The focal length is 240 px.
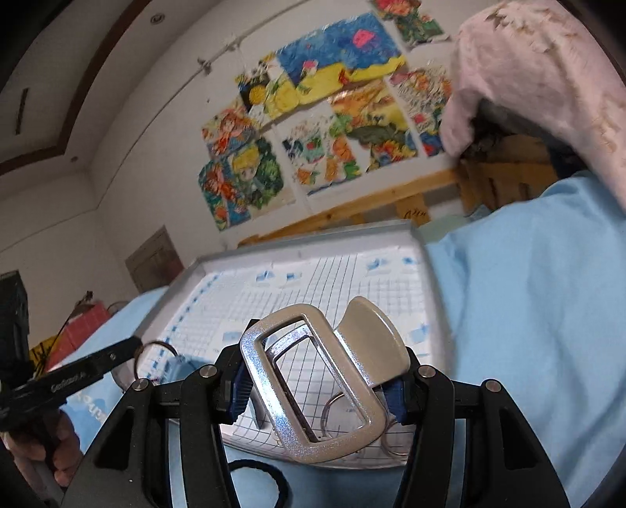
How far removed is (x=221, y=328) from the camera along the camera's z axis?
251mm

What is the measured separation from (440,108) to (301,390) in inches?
40.67

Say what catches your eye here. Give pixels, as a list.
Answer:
- black hair tie (254, 485)

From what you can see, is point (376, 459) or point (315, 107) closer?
point (376, 459)

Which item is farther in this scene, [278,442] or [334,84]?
[334,84]

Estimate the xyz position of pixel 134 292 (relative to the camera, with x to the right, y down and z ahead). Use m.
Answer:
(-1.875, 0.300, 1.968)

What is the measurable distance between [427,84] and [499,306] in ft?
3.227

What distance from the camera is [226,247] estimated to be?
130.4 cm

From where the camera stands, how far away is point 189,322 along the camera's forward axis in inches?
10.94

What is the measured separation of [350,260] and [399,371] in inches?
8.54

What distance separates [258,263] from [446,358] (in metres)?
0.287

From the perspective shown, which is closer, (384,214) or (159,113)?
(384,214)

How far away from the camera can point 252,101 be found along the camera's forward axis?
3.050ft

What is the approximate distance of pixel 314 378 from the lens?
168mm

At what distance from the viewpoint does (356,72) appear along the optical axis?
75.3 cm

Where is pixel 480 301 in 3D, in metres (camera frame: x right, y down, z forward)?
(0.124, 0.028, 0.148)

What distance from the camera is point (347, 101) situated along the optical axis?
0.823m

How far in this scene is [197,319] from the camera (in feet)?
0.911
